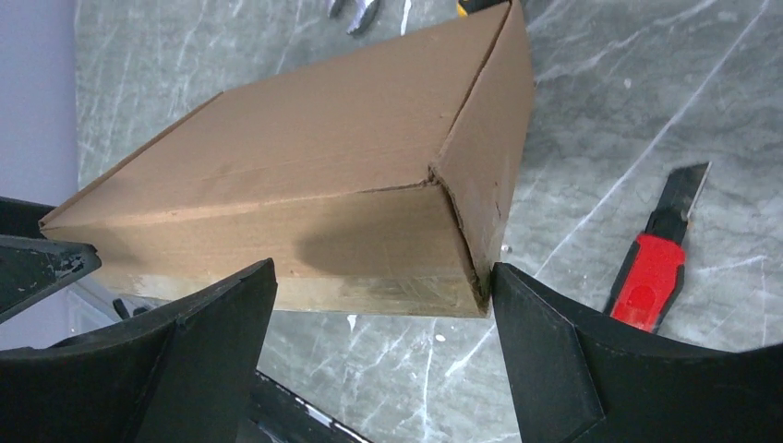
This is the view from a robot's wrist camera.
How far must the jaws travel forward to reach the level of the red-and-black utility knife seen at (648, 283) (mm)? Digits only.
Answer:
41
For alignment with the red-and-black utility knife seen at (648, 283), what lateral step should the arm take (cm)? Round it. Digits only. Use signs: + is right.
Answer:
+15
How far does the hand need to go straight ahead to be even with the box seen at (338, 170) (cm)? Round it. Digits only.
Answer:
2
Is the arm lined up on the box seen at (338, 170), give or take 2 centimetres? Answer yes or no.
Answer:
no
